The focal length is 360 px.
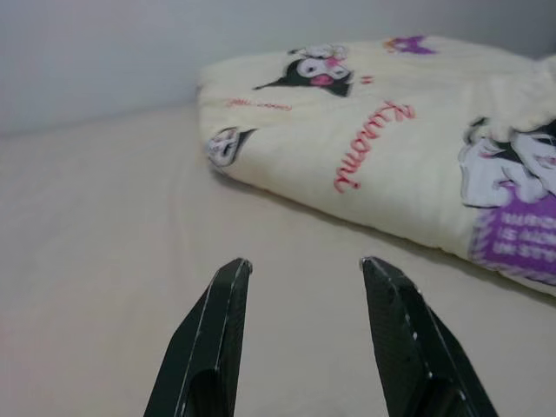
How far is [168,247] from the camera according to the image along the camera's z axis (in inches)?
18.17

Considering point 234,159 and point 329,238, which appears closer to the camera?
point 329,238

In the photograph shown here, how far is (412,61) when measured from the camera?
0.772m

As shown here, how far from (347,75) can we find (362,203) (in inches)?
17.76

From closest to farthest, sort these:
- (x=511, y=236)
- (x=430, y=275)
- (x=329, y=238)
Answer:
(x=511, y=236), (x=430, y=275), (x=329, y=238)

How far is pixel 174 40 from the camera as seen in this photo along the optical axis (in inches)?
32.41

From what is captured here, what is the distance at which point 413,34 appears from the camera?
3.052ft

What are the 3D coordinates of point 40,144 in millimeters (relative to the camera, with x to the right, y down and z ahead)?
(-537, -146, 794)

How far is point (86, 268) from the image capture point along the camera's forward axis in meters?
0.446

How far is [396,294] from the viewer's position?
0.086m

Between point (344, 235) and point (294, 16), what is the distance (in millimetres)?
639

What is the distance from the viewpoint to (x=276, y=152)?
18.58 inches

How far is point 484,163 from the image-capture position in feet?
1.187

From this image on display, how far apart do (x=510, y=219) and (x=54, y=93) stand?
3.081 ft

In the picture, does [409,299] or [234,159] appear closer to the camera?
[409,299]

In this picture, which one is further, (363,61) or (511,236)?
(363,61)

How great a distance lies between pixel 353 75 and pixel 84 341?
67.8cm

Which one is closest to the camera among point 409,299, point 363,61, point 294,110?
point 409,299

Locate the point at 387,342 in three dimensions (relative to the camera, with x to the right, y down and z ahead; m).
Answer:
(0.027, 0.033, 0.088)

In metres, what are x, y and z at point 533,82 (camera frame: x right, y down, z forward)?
(0.339, -0.171, 0.473)

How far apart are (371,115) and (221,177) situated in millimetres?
258

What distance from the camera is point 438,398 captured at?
2.69 inches

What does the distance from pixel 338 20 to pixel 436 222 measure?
2.303 ft
